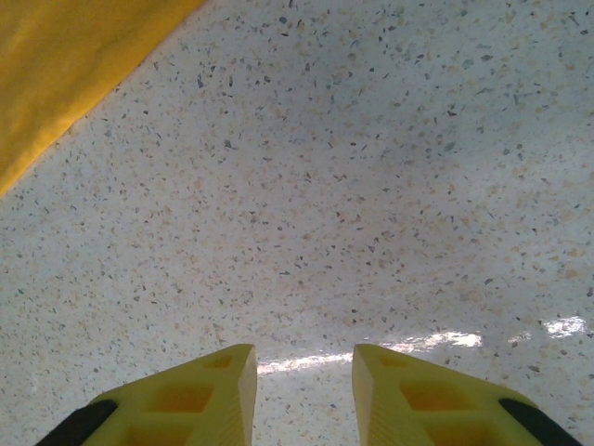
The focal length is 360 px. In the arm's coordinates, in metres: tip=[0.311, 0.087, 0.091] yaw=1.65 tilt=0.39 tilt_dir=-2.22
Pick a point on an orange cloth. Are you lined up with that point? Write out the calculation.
Orange cloth: at (67, 50)
Spot straight below the gripper: (354, 267)
Error right in the picture ≈ -0.150 m
Error up in the picture ≈ 0.105 m
Picture right, in the arm's axes = (cos(yaw), sin(yaw)) = (cos(1.65), sin(1.65)) = (-0.079, 0.997)
Picture up, in the arm's axes = (-sin(yaw), cos(yaw)) = (-0.997, -0.079)
Move = error right × picture right + error up × picture up = -0.150 × (-0.079, 0.997) + 0.105 × (-0.997, -0.079) = (-0.093, -0.158) m
New position = tip + move = (0.311, 0.087) + (-0.093, -0.158) = (0.218, -0.071) m
Distance to move = √((-0.093)² + (-0.158)²) = 0.183 m
Lined up (within 0.02 m)? 0.183 ≥ 0.02, so no
